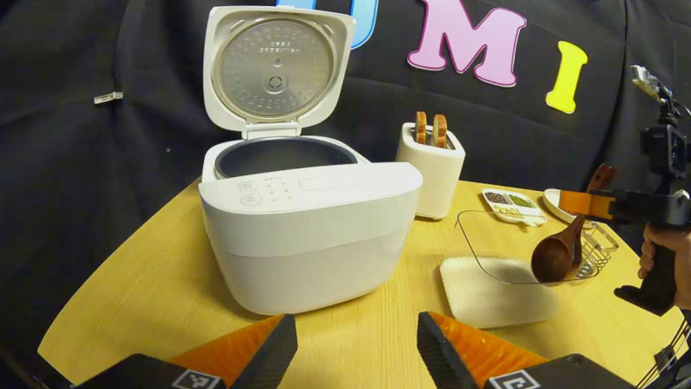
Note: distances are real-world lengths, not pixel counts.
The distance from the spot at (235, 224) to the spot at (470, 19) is 825mm.
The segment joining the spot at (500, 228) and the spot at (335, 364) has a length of 472mm.
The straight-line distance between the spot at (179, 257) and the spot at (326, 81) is 420mm.
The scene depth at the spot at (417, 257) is 446mm.
